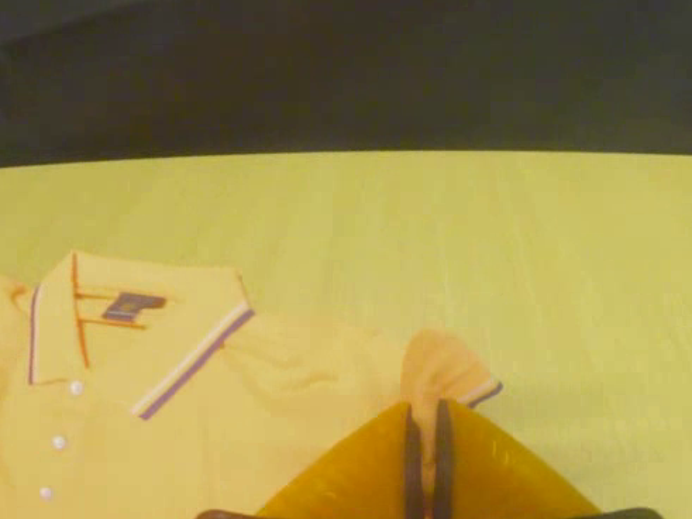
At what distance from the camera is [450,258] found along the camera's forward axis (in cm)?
29.2

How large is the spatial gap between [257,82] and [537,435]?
1.270 feet

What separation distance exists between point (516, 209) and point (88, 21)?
468mm

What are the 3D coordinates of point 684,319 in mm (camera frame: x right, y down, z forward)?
(209, 50, 224)

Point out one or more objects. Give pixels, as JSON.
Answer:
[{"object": "sleeve", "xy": [446, 365]}]

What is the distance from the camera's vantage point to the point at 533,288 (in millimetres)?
264

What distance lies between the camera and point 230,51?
366 mm

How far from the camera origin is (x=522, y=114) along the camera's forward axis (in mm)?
377

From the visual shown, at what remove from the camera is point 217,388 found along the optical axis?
23.2 cm

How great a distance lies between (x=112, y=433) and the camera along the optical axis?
208 millimetres

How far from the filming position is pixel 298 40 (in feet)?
1.159

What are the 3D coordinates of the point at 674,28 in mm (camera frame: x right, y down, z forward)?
(294, -238, 278)

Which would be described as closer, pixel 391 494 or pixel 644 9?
pixel 391 494

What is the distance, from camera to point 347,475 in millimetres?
102

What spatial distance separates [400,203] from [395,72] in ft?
0.464

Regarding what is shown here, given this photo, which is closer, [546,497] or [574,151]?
[546,497]

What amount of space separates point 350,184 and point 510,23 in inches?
8.36

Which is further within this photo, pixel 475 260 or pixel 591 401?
pixel 475 260
